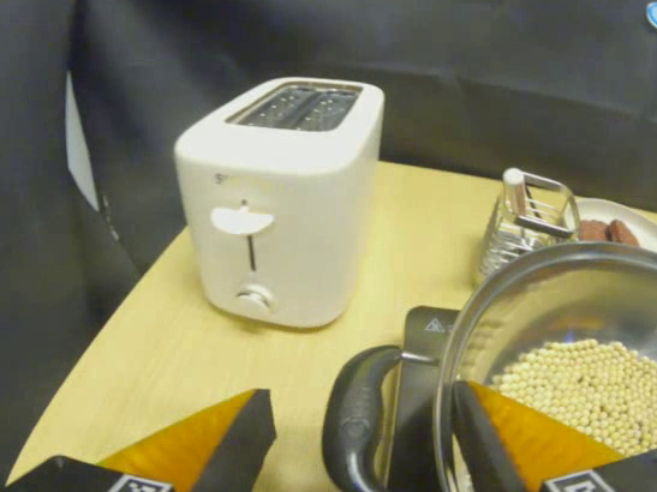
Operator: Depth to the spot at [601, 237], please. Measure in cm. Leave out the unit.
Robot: 43.3
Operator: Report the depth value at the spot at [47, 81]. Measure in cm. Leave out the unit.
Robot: 39.6
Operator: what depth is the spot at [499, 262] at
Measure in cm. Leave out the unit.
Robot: 35.1
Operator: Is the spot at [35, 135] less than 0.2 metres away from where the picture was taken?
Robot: No
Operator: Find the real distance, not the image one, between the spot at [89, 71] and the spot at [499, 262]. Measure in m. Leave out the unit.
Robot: 0.674
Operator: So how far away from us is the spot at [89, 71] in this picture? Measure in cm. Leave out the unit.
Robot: 48.1
